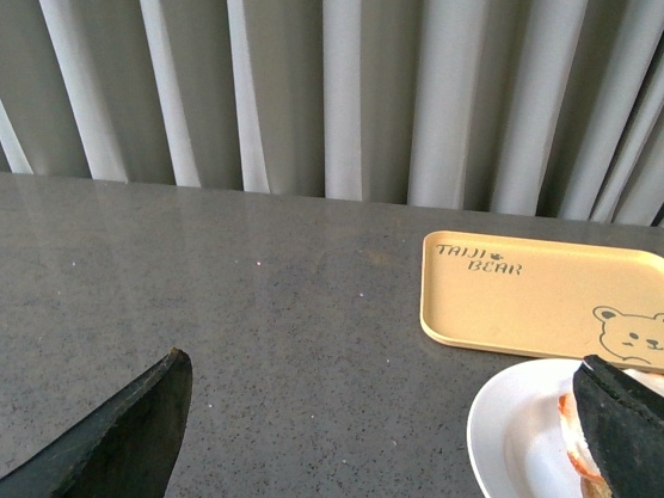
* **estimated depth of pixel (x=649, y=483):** 8 cm
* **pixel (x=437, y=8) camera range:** 59 cm
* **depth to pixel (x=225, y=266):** 58 cm
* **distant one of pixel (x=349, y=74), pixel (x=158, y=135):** pixel (x=158, y=135)
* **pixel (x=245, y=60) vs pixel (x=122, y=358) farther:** pixel (x=245, y=60)
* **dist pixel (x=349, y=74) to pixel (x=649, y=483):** 62 cm
